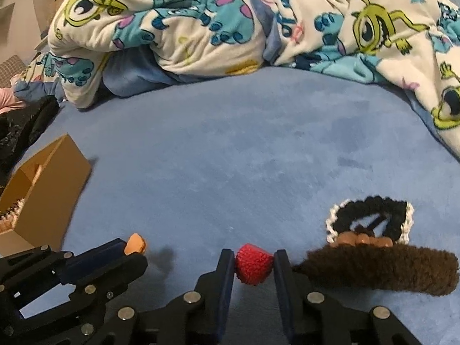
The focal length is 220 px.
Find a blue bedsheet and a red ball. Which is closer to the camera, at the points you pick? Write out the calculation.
Blue bedsheet: pixel (208, 167), depth ≈ 23.9 cm
Red ball: pixel (253, 263), depth ≈ 11.8 cm
Depths: 11.8 < 23.9
Closer: red ball
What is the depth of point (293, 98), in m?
0.312
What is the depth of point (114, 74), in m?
0.419
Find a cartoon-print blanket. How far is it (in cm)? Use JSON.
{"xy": [249, 11], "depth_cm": 32.9}
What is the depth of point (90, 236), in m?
0.204
